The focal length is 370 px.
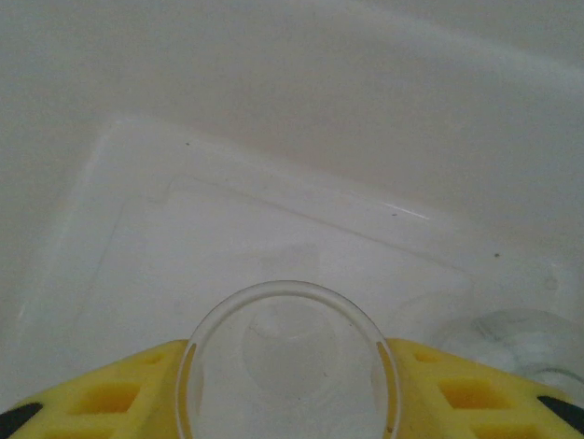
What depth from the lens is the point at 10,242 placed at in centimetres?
17.2

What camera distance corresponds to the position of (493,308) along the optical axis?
195 millimetres

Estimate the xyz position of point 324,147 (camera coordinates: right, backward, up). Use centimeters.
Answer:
(1.5, -16.9, 3.3)

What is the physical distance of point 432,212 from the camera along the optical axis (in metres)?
0.20

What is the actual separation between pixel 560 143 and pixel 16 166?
0.21m

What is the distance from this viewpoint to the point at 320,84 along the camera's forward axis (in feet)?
0.40

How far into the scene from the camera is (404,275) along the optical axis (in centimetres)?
19.7

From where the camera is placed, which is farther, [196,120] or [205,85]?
[196,120]

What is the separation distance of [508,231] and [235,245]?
0.15 metres

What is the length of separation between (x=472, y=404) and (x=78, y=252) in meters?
0.20

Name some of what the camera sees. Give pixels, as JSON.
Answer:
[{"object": "glass dish", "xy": [513, 343]}, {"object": "cup", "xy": [289, 361]}]

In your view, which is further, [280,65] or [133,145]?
[133,145]

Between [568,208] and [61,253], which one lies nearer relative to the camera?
[568,208]

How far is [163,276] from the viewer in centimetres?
19.4

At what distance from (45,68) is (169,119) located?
0.06 meters

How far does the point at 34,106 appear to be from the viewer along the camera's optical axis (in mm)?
156

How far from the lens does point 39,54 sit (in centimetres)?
14.4

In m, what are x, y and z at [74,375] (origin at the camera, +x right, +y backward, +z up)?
(-0.114, -0.186, -0.081)
